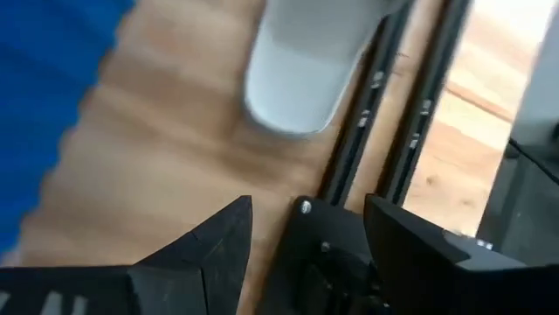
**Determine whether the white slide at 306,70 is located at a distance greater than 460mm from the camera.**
no

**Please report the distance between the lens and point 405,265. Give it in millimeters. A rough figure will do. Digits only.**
76

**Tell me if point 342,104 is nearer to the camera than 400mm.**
yes

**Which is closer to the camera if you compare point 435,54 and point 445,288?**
point 445,288

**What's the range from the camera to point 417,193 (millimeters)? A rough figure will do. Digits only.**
292

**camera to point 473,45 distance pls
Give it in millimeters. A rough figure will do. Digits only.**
302

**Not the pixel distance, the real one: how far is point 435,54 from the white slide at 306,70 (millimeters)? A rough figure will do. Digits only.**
146

